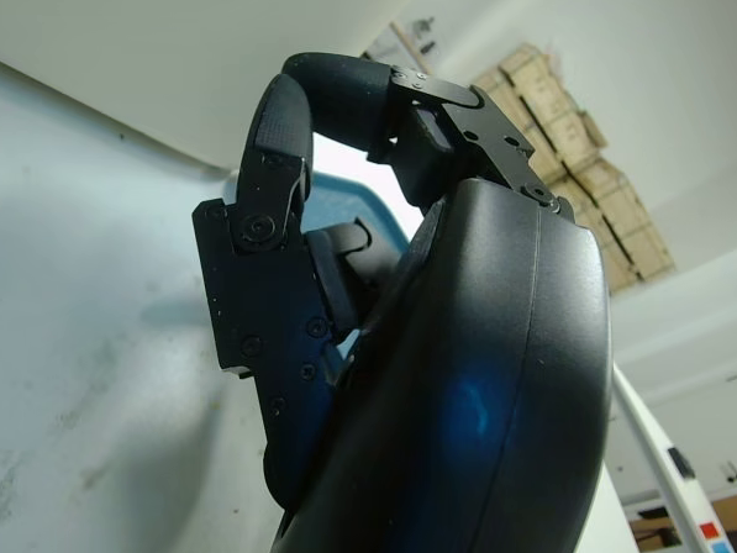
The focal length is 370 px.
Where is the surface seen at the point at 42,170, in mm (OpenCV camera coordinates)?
(-101, -33, 108)

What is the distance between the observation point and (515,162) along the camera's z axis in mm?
94

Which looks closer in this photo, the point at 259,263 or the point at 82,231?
the point at 259,263

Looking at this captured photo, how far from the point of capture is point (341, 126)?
106 mm

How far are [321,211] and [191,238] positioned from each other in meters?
0.115

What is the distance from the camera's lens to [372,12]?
0.139 m

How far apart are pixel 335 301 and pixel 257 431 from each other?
0.078 meters

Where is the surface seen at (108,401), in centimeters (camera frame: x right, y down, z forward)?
(-6.9, 3.3, 9.6)

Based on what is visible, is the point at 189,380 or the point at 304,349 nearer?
the point at 304,349

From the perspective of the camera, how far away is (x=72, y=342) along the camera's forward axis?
0.095m

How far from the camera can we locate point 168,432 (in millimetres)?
105

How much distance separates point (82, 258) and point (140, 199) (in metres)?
0.035

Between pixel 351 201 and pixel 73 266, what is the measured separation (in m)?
0.206

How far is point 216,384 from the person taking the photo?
12.4 cm

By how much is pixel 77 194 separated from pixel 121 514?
0.095 metres

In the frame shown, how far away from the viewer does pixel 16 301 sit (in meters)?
0.089

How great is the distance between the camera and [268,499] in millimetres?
120

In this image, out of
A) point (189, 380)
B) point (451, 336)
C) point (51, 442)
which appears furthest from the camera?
point (189, 380)

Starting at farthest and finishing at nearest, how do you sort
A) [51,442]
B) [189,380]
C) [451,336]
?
1. [189,380]
2. [51,442]
3. [451,336]

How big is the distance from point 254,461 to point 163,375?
41mm

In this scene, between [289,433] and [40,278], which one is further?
[40,278]

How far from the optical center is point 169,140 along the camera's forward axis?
15.0 centimetres

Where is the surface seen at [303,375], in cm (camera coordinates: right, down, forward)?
(-1.2, 1.9, 7.0)
